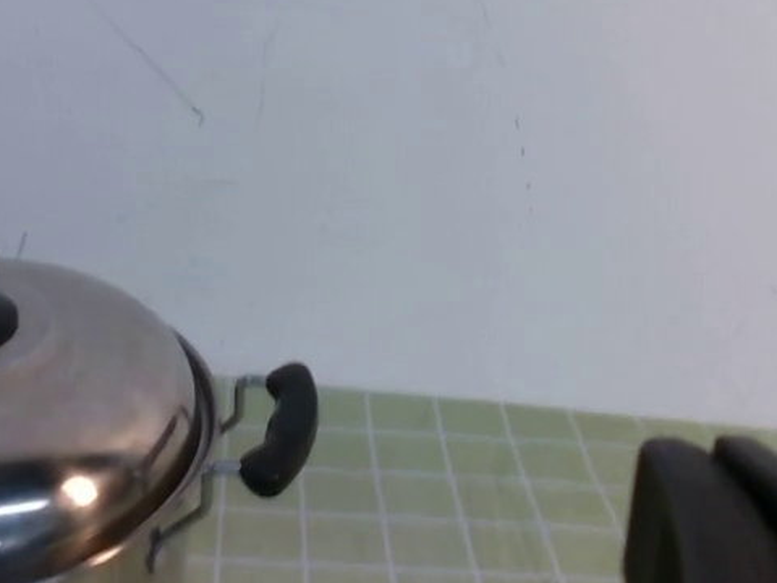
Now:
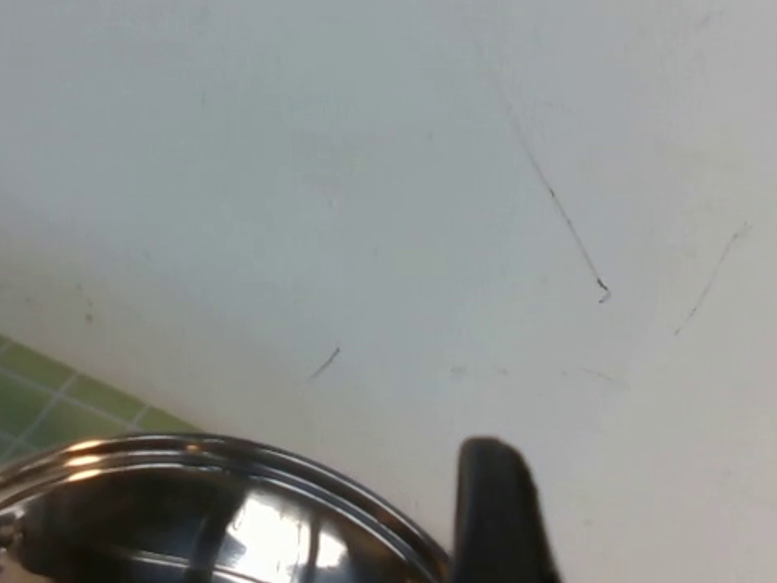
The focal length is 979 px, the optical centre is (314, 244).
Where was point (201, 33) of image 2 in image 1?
out of view
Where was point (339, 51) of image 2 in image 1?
out of view
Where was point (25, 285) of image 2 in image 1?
out of view
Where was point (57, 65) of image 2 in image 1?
out of view
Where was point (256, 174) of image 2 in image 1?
out of view
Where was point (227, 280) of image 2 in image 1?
out of view
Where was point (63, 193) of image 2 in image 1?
out of view
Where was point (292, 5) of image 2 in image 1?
out of view
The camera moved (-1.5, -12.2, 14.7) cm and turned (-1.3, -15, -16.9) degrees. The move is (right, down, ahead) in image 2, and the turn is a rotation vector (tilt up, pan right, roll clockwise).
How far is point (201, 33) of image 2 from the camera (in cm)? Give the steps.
Same point in image 1: out of view, so can't triangulate
Depth ≈ 45.6 cm
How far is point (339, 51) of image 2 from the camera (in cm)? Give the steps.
Same point in image 1: out of view, so can't triangulate
Depth ≈ 43.5 cm
